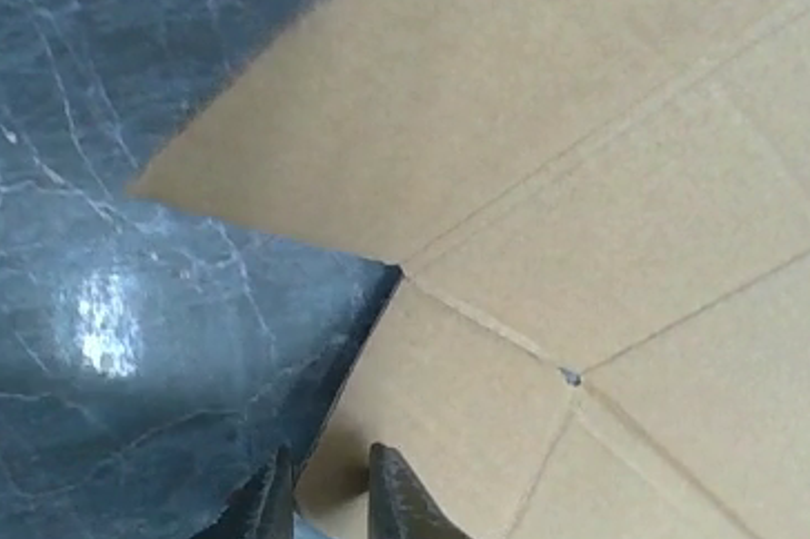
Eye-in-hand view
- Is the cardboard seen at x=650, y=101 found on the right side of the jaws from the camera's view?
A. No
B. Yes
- B
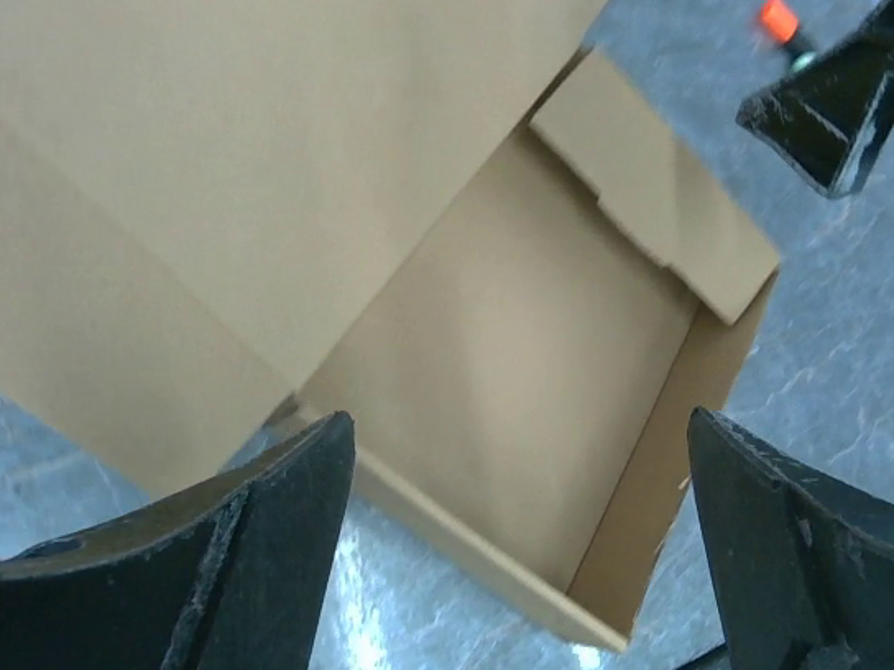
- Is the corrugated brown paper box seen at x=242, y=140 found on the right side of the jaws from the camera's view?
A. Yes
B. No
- B
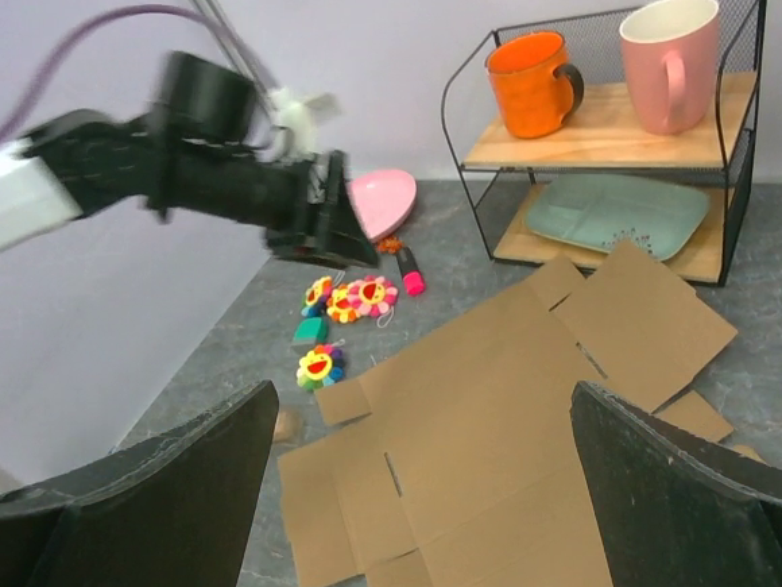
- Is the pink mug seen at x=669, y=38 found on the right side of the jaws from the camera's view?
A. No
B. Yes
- B
